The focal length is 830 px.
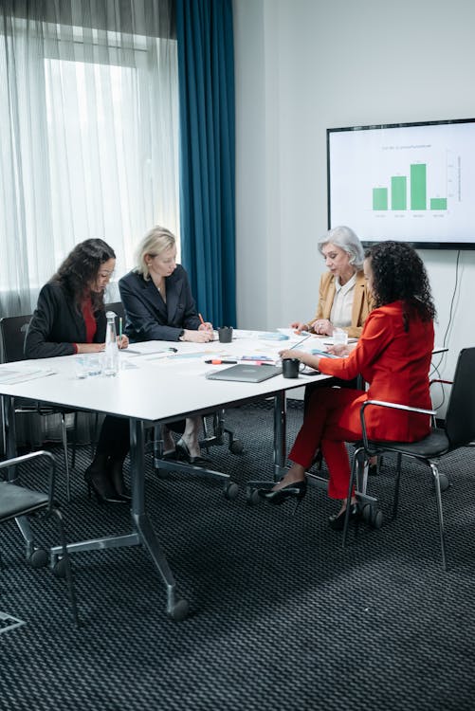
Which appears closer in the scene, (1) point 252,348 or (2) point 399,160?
(1) point 252,348

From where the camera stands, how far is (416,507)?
3.87 meters

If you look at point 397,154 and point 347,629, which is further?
point 397,154

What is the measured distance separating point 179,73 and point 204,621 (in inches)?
153

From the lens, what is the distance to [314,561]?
3307 millimetres

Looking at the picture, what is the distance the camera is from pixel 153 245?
4.47m

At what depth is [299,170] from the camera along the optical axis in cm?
581

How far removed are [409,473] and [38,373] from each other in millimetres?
2035

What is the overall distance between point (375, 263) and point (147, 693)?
185cm

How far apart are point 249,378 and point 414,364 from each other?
67 centimetres

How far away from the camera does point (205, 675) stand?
2514 mm

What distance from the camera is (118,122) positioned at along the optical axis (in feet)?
17.3

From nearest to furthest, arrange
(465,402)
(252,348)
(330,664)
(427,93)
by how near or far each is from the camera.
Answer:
(330,664) → (465,402) → (252,348) → (427,93)

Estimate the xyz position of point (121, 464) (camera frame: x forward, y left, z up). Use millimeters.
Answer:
(4000, 558, -528)

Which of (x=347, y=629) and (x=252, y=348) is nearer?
(x=347, y=629)

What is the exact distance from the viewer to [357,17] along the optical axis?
5.34 meters

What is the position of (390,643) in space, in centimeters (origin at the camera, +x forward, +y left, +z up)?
(268, -49, -93)

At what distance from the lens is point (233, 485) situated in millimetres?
3994

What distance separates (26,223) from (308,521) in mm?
2453

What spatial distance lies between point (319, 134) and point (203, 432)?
2.18 meters

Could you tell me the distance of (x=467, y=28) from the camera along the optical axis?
4812 millimetres

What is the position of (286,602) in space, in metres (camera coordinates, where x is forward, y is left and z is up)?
(2.97, -0.18, -0.89)

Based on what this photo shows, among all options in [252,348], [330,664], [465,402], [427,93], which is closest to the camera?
[330,664]
